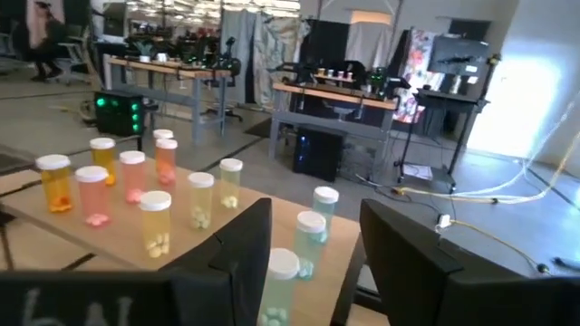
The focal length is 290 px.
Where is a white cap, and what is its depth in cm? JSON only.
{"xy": [283, 263], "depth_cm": 21.1}
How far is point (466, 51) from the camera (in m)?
2.658
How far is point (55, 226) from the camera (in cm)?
30.7
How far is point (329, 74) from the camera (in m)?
3.124
